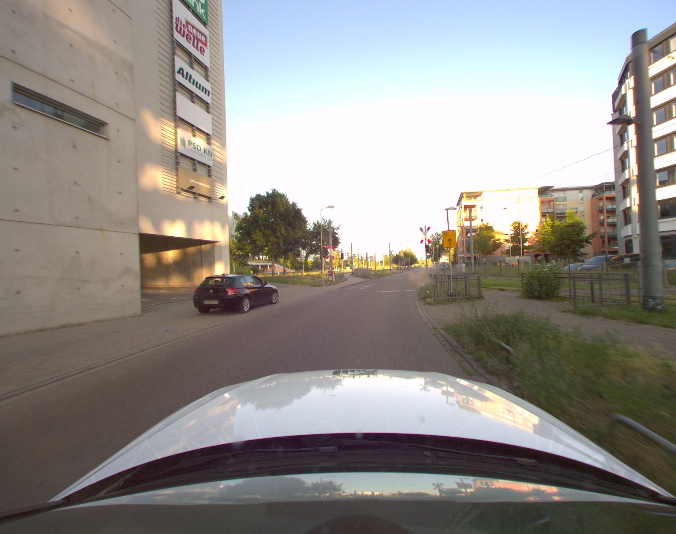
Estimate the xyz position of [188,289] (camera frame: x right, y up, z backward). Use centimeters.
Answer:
(-1095, -163, -2108)

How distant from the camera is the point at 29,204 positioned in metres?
7.60

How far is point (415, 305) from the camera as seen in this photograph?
10993 mm

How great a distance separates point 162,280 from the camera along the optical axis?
21.9m

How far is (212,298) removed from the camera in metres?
9.34

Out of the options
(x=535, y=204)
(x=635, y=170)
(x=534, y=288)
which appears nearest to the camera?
(x=635, y=170)

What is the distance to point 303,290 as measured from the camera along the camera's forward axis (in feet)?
68.5

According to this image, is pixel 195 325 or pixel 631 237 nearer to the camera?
pixel 195 325

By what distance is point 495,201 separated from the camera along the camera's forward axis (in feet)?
192

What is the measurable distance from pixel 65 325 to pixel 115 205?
3.86 metres

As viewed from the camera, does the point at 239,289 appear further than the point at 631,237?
No

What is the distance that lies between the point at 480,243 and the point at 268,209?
27.6 meters

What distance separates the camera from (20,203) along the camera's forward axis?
745cm

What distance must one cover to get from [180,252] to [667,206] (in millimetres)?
49907

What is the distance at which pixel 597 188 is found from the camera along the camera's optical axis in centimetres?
5871

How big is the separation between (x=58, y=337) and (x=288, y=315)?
581 centimetres

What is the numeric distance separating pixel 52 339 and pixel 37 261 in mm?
2219

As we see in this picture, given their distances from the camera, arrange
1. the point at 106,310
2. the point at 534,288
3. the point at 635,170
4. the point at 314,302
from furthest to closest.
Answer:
the point at 314,302 → the point at 534,288 → the point at 106,310 → the point at 635,170

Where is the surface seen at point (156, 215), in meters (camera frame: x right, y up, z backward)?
(-11.01, 3.12, -17.46)

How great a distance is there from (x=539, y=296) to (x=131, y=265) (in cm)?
1445

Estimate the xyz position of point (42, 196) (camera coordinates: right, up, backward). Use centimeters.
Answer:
(-789, 186, -784)

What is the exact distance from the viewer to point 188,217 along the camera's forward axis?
19.6 m

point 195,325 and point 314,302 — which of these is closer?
point 195,325
